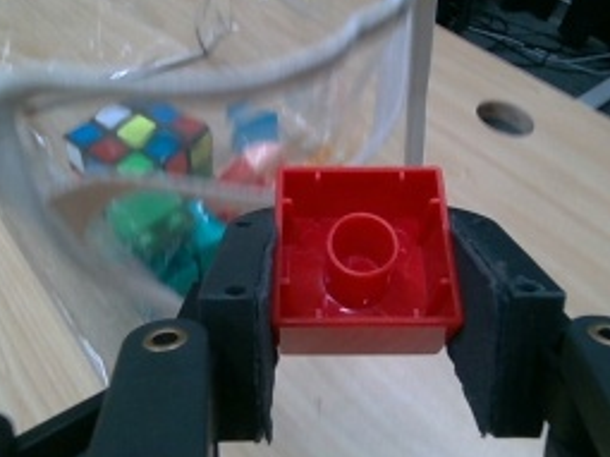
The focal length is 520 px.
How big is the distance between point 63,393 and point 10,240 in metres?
0.10

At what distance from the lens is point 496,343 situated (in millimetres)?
73

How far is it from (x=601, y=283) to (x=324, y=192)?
0.951ft

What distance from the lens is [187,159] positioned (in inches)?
11.12

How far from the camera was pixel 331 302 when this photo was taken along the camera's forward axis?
9.7 cm

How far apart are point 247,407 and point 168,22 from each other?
1.531 ft

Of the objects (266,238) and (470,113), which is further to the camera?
(470,113)

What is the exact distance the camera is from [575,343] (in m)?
0.07

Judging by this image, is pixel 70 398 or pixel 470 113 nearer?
pixel 70 398

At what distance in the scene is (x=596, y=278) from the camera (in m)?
0.33

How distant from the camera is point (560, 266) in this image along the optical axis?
33.2 centimetres

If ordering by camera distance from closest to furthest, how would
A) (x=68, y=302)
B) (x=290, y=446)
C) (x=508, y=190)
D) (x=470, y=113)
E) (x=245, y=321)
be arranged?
1. (x=245, y=321)
2. (x=290, y=446)
3. (x=68, y=302)
4. (x=508, y=190)
5. (x=470, y=113)

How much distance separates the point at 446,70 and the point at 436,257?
426 mm

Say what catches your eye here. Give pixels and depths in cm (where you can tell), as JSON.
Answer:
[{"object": "red brick", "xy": [364, 259]}, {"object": "colour cube", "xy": [139, 139], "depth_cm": 27.5}]

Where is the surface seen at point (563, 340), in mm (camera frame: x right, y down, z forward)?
(35, 15, 70)

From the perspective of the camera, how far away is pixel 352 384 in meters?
0.26

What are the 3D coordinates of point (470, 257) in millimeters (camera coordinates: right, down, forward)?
(27, 5, 83)

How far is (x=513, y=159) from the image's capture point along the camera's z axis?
0.40 meters
